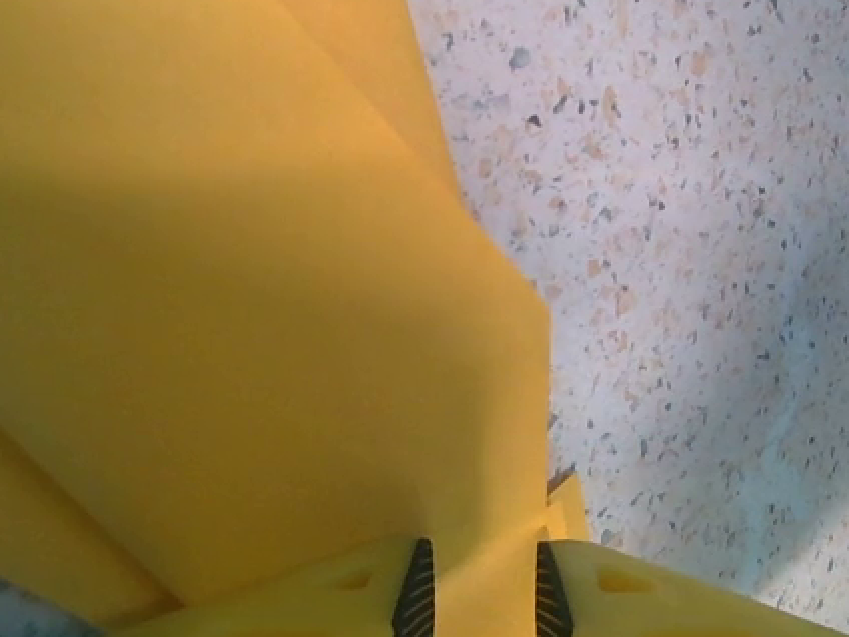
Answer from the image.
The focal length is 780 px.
(1) What's the move from fingertips to the orange-yellow paper at (193, 251), per gripper axis?
a) left 2.6 centimetres, down 4.4 centimetres and back 0.5 centimetres b) right 2.6 centimetres, up 4.4 centimetres and back 0.5 centimetres c) left 2.6 centimetres, up 4.4 centimetres and back 0.5 centimetres d) right 2.6 centimetres, down 4.4 centimetres and back 0.5 centimetres
Solution: c)
